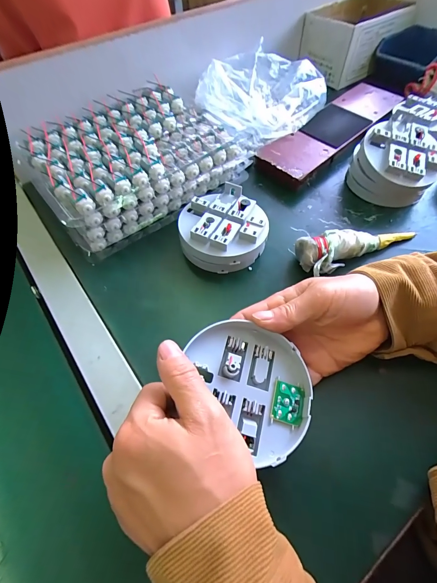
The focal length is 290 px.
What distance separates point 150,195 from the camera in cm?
34.5

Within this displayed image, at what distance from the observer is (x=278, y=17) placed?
56.4 cm

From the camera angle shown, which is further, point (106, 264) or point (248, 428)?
point (106, 264)

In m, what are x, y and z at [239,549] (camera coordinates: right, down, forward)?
(0.010, 0.127, 0.142)

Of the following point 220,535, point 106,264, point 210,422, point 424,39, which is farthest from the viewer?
point 424,39

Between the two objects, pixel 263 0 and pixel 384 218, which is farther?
pixel 263 0

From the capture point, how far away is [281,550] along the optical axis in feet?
0.487

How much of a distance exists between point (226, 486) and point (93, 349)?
19.1 centimetres

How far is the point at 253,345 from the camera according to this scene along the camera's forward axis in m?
0.247

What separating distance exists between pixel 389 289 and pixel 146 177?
0.273 metres

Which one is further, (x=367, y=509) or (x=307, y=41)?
(x=307, y=41)

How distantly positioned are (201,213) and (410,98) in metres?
0.414

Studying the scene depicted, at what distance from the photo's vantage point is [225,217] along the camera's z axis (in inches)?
13.18

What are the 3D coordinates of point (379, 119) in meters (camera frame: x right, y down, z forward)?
(0.257, -0.274, 0.462)

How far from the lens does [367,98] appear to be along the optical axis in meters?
0.494

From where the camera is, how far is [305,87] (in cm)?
44.0

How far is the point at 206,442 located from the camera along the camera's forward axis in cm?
16.9

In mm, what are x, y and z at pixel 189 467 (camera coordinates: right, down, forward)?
(-16, 97, 160)

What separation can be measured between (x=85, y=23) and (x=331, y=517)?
108.8cm

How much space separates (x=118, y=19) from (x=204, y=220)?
0.708 metres

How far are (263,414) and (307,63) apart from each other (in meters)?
0.545

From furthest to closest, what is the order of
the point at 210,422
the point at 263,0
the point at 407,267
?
the point at 263,0, the point at 407,267, the point at 210,422

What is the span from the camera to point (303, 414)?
0.223 m
